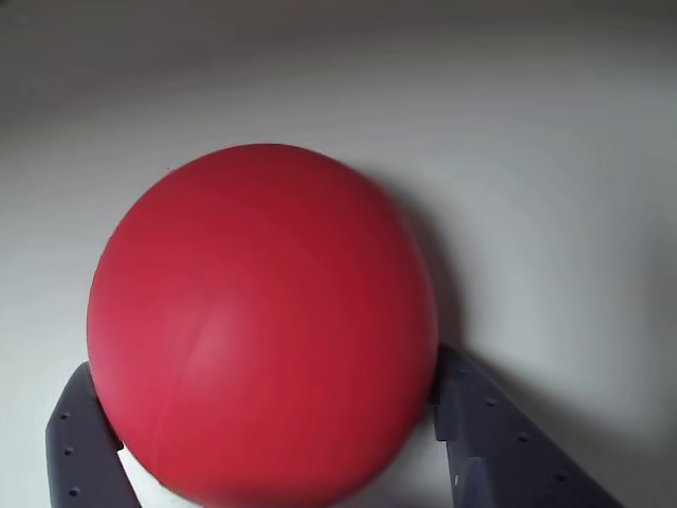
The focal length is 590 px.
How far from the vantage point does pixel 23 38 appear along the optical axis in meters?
0.173

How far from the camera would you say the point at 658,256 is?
14.5 centimetres

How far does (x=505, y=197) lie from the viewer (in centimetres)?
15.0

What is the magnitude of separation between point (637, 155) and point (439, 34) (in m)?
0.071

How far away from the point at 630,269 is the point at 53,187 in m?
0.169

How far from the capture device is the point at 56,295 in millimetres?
138

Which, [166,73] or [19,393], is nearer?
[19,393]

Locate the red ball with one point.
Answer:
(259, 322)

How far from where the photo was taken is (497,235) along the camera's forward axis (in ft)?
0.481

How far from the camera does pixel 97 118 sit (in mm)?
160

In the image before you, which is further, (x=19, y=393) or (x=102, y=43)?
(x=102, y=43)

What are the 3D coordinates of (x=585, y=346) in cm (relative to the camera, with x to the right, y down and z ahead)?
(5.2, 2.4, 13.7)

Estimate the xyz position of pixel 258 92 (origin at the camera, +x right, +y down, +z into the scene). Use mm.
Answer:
(-36, -47, 163)

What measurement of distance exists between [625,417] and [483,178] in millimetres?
74

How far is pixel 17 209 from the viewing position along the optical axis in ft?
0.480

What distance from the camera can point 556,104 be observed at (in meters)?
0.161

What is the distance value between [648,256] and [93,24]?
7.97 inches
